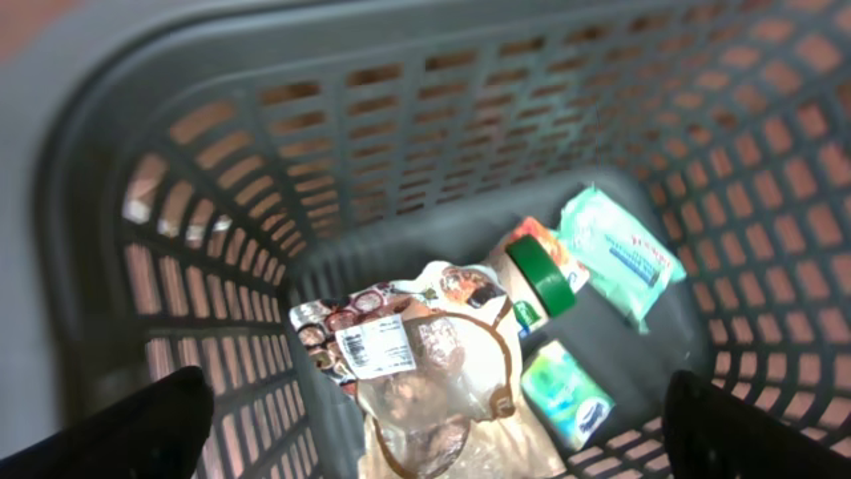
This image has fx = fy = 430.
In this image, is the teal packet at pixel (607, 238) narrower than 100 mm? yep
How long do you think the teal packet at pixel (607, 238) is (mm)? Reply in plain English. The physical length of the teal packet at pixel (607, 238) comes to roughly 113 mm.
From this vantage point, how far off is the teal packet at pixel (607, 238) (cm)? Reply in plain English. The estimated depth of the teal packet at pixel (607, 238) from the camera is 39.1 cm.
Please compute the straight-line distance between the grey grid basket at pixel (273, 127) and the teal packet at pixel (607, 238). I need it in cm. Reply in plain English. Measured in 3D, the distance from the grey grid basket at pixel (273, 127) to the teal packet at pixel (607, 238) is 30.8 cm.
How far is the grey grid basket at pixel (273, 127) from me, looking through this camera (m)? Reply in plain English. The grey grid basket at pixel (273, 127) is at a depth of 0.198 m.
